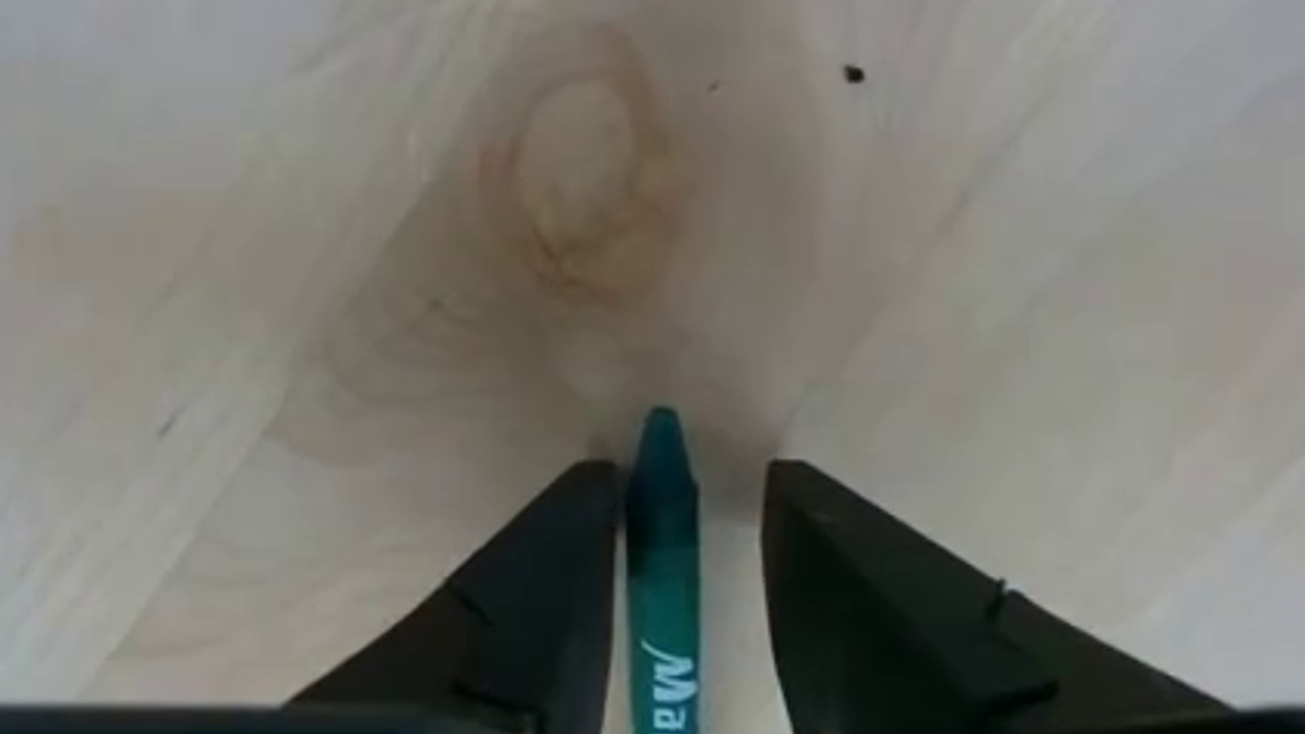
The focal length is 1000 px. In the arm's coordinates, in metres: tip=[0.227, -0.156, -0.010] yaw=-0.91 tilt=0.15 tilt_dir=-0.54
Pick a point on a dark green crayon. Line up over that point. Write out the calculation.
Dark green crayon: pixel (667, 621)
Where the gripper would land: (681, 527)
Offset right in the picture ≈ -0.002 m
Offset up in the picture ≈ -0.010 m
Picture right, in the arm's axes = (cos(yaw), sin(yaw)) = (cos(-0.91), sin(-0.91)) = (0.614, -0.790)
Picture up, in the arm's axes = (-sin(yaw), cos(yaw)) = (0.790, 0.614)
Move = offset right * picture right + offset up * picture up = -0.002 * (0.614, -0.790) + (-0.010) * (0.790, 0.614) = (-0.009, -0.005) m
Target = tip + move = (0.227, -0.156) + (-0.009, -0.005) = (0.218, -0.161) m
Distance to move = sqrt((-0.009)^2 + (-0.005)^2) = 0.010 m
Already lined up (within 0.02 m)? 0.010 < 0.02, so yes
